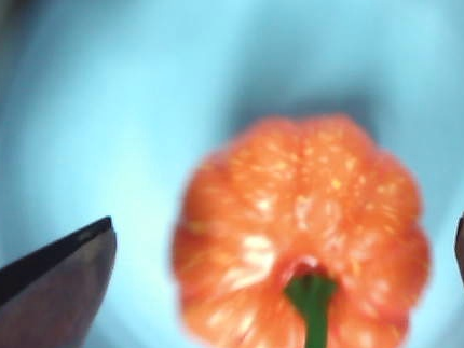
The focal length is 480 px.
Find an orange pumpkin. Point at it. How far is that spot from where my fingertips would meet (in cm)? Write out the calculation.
Where the fingertips would meet: pixel (287, 230), depth ≈ 13.4 cm
Orange pumpkin: pixel (300, 240), depth ≈ 12.9 cm
Ahead = object depth - fingertip depth = 12.9 - 13.4 = -0.5 cm
Right of the fingertips ≈ 0.3 cm
Down from the fingertips ≈ 0.2 cm
Distance = √(ahead² + right² + down²) = √((-0.5)² + 0.3² + 0.2²) = 0.6 cm
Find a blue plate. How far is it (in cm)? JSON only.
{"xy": [97, 73], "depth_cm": 17.9}
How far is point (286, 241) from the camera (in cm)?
12.9
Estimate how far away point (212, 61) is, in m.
0.183
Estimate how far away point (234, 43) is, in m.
0.182
